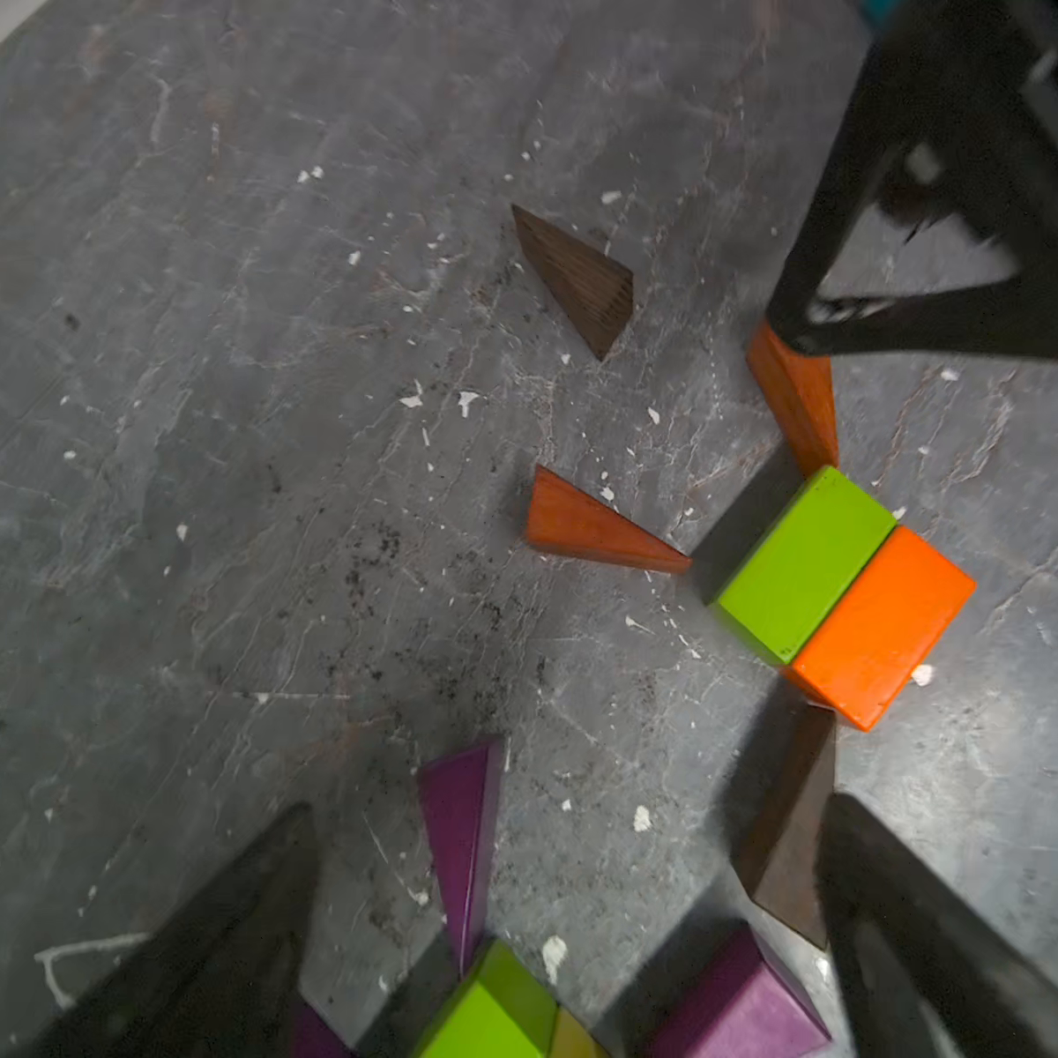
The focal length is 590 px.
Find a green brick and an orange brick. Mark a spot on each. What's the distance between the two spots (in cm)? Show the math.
Green brick: pixel (779, 597), depth ~ 19.4 cm
Orange brick: pixel (856, 663), depth ~ 18.7 cm
Offset in the image plane ~ 2.9 cm
Depth offset = 19.4 - 18.7 = 0.7 cm
Total distance = sqrt(offset in the image plane**2 + depth offset**2) = sqrt(2.9**2 + 0.7**2) = 3.0 cm
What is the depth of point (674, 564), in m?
0.207
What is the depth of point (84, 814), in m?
0.231
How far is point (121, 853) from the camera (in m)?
0.226
